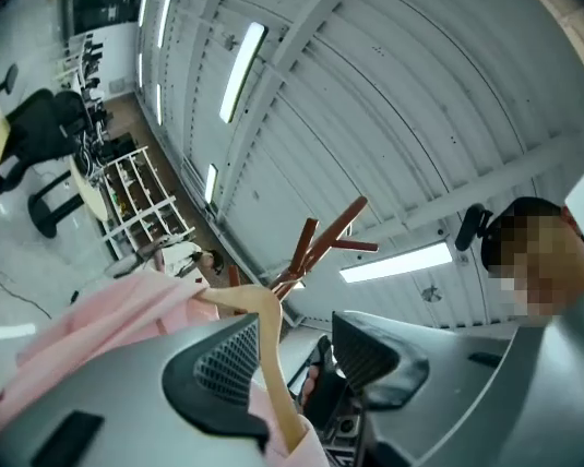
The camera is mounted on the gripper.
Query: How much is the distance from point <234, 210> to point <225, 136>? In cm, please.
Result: 172.4
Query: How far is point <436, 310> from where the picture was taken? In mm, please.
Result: 1663
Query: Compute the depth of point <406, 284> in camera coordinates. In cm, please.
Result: 183.1
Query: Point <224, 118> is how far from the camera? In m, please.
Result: 1.833
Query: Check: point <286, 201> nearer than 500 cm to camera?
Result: Yes.
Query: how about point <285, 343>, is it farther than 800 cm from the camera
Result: No.
